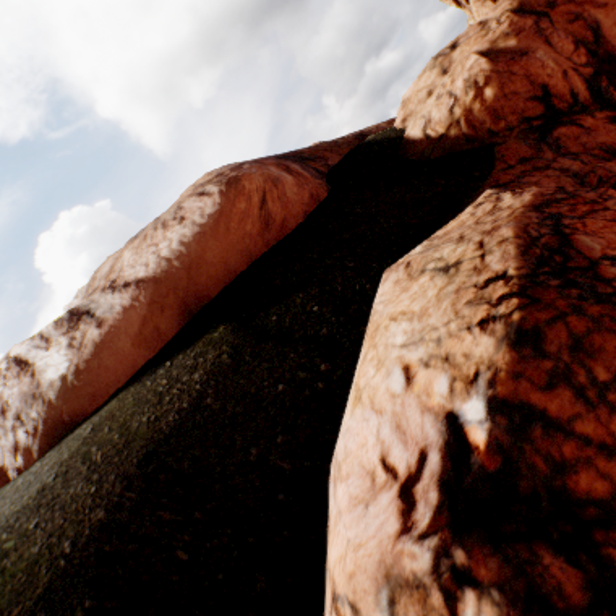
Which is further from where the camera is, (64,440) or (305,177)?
(305,177)

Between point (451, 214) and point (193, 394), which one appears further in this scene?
point (451, 214)

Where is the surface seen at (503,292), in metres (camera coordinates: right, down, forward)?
(1.16, -0.11, 3.02)

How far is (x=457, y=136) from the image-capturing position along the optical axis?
6514 mm

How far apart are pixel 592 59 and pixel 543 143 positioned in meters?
2.20

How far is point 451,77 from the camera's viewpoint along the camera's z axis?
7.06 m

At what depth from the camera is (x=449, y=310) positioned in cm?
331

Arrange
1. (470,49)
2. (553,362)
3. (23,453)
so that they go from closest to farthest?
(553,362)
(23,453)
(470,49)

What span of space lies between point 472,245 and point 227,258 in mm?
3607

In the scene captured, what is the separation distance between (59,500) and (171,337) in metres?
1.92

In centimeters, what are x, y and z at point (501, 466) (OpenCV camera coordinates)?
(94, 74, 258)

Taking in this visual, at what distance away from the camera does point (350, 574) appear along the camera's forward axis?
2.88m

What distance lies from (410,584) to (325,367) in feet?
7.33

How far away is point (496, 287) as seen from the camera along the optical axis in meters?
3.10

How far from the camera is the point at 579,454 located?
258 cm

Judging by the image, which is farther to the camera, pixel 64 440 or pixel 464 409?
pixel 64 440

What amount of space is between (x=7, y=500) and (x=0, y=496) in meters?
0.27

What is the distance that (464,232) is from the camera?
4.15 metres

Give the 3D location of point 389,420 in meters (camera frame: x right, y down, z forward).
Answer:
(0.51, 0.66, 3.29)

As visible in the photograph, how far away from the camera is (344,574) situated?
298 cm

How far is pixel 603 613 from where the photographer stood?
7.45ft

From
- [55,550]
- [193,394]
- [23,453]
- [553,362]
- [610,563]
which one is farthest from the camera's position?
[23,453]

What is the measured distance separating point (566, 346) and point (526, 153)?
13.3 ft
